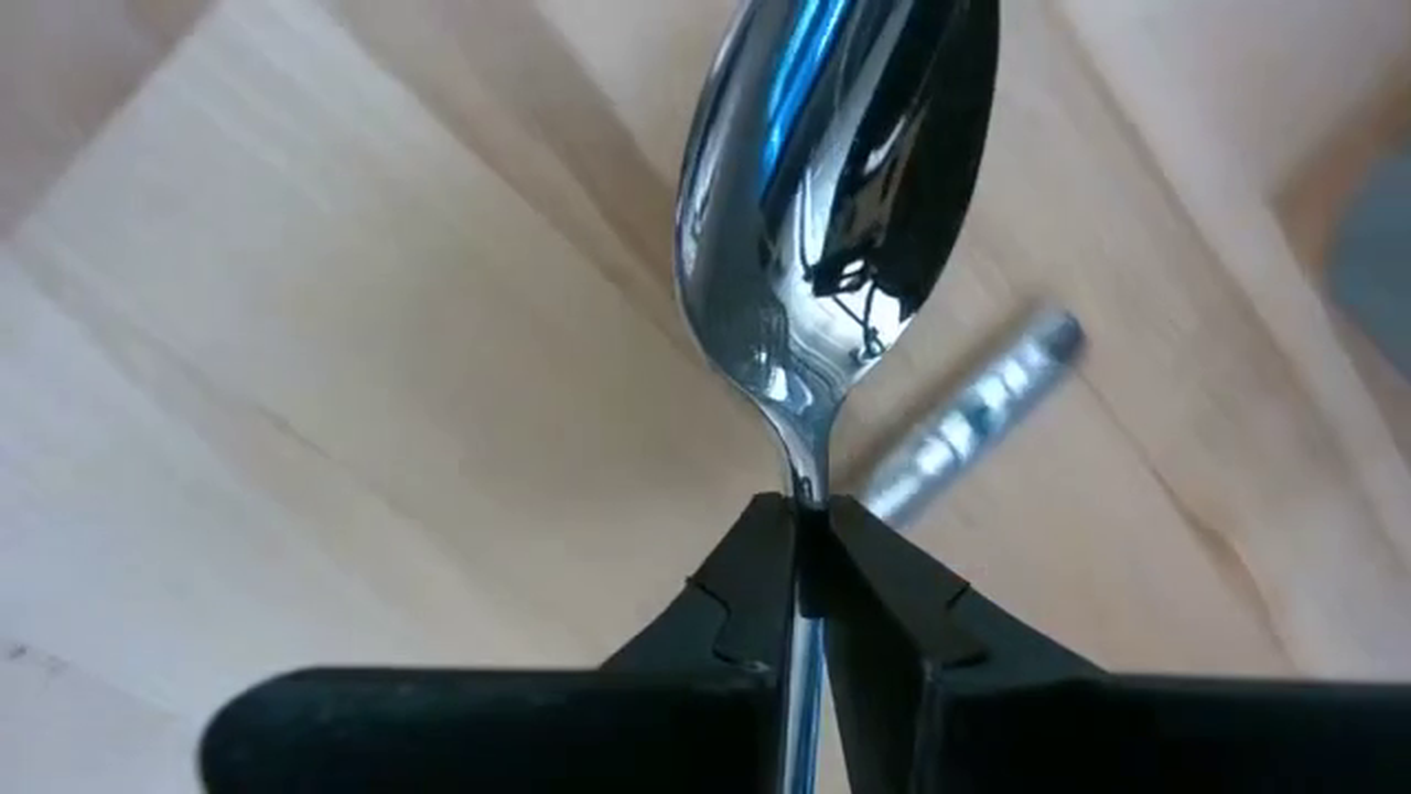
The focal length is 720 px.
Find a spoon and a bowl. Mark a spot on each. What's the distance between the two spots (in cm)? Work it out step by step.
Spoon: pixel (838, 199), depth: about 9.2 cm
Bowl: pixel (1379, 259), depth: about 12.9 cm
Offset across the image: about 10.5 cm
Depth offset = 12.9 - 9.2 = 3.7 cm
Straight-line distance = sqrt(offset across the image^2 + depth offset^2) = sqrt(10.5^2 + 3.7^2) = 11.1 cm
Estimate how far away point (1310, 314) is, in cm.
14.2
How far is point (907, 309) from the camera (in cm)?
9.9
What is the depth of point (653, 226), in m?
0.106
